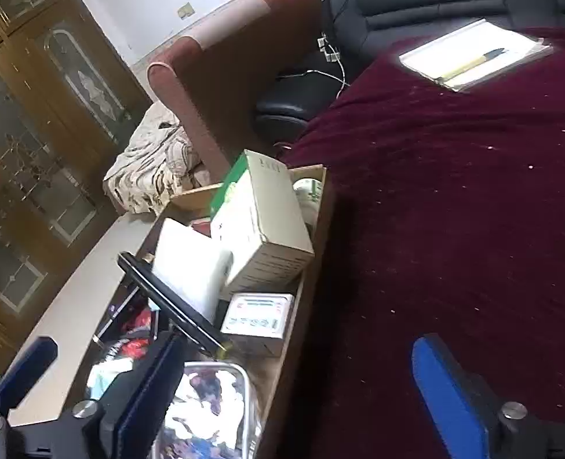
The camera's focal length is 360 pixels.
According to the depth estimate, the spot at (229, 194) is 0.9 ft from the camera.
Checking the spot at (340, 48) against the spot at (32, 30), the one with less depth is the spot at (340, 48).
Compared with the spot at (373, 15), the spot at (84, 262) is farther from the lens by 4.5 ft.
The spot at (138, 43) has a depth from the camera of 8.6 ft.
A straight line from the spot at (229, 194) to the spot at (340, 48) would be 4.5 ft long.
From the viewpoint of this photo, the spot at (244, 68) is 4.4 ft away.
